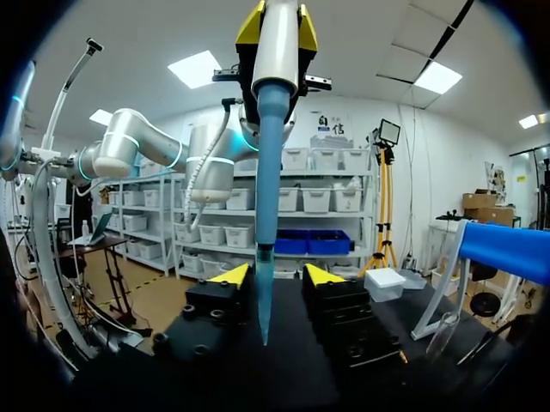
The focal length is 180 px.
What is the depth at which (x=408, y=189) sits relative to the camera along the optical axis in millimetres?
2081

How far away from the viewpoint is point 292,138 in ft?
7.705

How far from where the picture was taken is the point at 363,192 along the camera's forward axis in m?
2.032

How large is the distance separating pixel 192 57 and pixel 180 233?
2.099 metres

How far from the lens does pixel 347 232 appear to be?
7.293 ft

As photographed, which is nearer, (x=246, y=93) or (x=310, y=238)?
(x=246, y=93)

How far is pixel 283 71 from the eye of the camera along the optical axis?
0.073m

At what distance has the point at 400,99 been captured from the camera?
201.0cm

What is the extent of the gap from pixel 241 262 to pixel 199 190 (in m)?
1.899

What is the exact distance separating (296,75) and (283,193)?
167.6cm

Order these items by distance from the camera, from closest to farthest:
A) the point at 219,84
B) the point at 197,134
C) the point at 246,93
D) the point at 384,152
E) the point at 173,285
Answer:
the point at 246,93, the point at 197,134, the point at 384,152, the point at 173,285, the point at 219,84

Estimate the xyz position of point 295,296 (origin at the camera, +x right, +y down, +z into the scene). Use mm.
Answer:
(53, 313, 530)

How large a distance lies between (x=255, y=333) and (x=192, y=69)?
2.430 metres

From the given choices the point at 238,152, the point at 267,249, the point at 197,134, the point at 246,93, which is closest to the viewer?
the point at 267,249

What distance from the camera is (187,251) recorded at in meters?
2.296

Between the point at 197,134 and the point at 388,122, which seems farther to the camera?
the point at 388,122

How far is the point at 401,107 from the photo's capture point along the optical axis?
2102 millimetres

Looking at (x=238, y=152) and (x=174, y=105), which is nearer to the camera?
(x=238, y=152)

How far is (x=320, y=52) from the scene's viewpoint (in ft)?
4.704

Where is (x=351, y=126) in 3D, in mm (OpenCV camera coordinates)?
(1005, -1027, 2234)

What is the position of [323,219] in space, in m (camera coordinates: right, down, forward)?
(0.578, 0.244, 2.287)

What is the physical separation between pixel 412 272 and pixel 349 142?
81.61 inches

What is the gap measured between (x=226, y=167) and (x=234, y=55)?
1964mm
